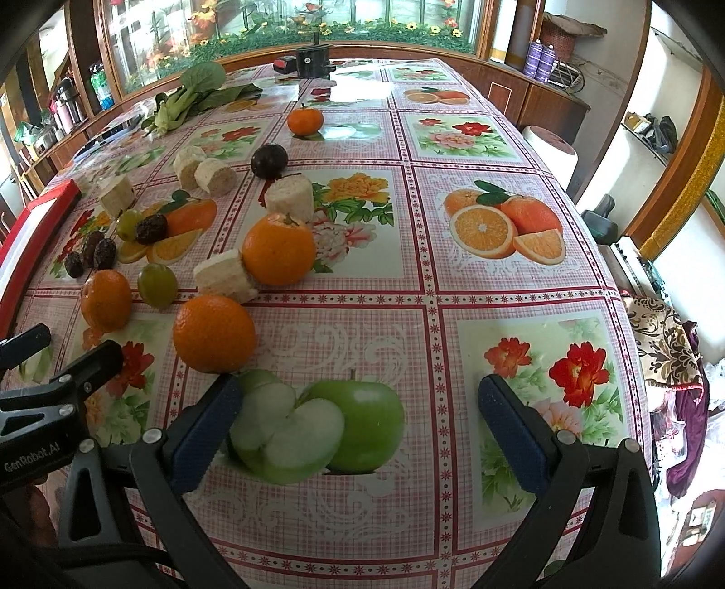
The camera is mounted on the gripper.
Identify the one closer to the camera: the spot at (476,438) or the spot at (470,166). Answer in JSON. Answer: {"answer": "spot at (476,438)"}
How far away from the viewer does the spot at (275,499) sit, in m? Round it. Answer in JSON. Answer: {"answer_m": 0.08}
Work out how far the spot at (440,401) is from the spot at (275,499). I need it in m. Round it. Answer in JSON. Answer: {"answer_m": 0.08}
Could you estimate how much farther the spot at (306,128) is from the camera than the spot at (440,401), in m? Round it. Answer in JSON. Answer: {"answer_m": 0.11}
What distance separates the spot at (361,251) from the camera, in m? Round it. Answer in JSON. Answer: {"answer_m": 0.15}
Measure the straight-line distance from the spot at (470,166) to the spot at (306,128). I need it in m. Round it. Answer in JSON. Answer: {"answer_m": 0.15}
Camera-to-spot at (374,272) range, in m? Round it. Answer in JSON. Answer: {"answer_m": 0.14}
